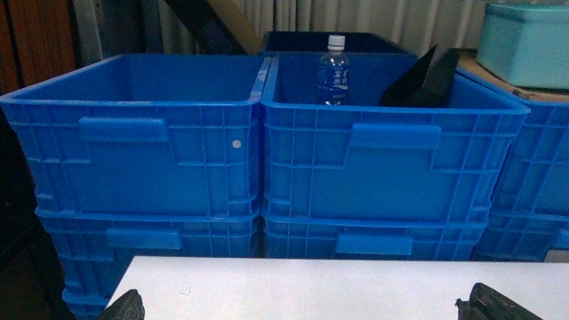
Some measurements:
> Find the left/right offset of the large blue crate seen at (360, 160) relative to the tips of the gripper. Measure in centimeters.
Maybe 10.2 centimetres to the right.
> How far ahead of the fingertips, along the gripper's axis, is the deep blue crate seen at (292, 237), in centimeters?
Roughly 37.5 centimetres.
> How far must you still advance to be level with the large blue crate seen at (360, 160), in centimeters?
About 37.1 centimetres along the axis.
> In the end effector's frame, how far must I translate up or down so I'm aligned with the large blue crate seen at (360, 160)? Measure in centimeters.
The gripper should go 11.1 centimetres down.
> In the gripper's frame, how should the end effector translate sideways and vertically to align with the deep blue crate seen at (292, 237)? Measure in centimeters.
It's 2.2 centimetres to the right and 22.8 centimetres down in the gripper's frame.
